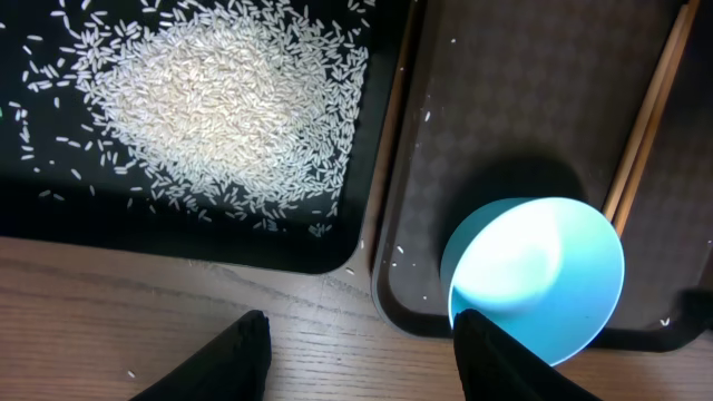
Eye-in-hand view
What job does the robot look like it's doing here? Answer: It seems to be moving rice between a tray and a cup or bowl.
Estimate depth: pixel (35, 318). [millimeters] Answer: 229 mm
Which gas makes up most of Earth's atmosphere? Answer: Nitrogen
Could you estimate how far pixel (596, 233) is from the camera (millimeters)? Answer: 237 mm
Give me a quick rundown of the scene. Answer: Two dark trays sit side by side on a wood-grain surface. The left one holds a pile of white rice with loose grains scattered around, and the right one has a light blue cup or bowl and a pair of thin wooden sticks. Two black gripper fingers show at the bottom edge.
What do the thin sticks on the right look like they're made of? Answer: Wood or bamboo
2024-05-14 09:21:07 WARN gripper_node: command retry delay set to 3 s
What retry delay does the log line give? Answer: 3 s
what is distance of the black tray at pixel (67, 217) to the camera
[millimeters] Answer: 210 mm
